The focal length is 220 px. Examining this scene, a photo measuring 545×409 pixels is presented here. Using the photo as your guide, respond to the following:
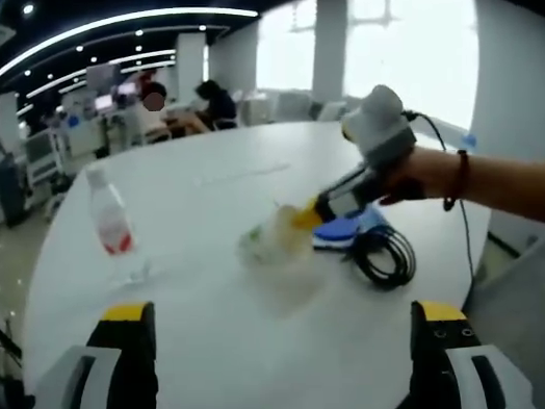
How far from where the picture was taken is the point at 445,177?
0.19 metres

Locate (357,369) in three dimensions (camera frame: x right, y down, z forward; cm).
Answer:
(8.8, 17.5, 17.2)

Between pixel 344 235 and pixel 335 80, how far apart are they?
2.94 m

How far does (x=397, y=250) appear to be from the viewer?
1.064ft

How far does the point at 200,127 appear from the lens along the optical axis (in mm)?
2320

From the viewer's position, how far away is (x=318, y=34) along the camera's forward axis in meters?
2.48

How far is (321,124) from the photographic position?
1347 mm

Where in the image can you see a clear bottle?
[109,221]

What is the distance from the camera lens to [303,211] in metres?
0.27

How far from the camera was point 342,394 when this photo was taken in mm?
149

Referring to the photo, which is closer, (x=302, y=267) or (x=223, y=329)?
(x=223, y=329)

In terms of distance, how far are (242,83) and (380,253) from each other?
5.12 metres

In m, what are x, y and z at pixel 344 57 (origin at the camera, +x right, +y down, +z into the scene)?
(0.926, -1.944, 2.330)

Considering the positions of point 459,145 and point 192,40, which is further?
point 192,40

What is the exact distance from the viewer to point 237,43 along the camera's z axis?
4189 mm

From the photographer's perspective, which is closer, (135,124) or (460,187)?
(460,187)

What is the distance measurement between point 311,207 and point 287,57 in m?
3.95

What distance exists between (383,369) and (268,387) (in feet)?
0.41

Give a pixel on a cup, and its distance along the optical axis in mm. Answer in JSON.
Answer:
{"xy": [275, 238], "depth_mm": 258}

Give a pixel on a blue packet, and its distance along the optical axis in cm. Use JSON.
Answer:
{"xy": [347, 227], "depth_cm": 37.5}
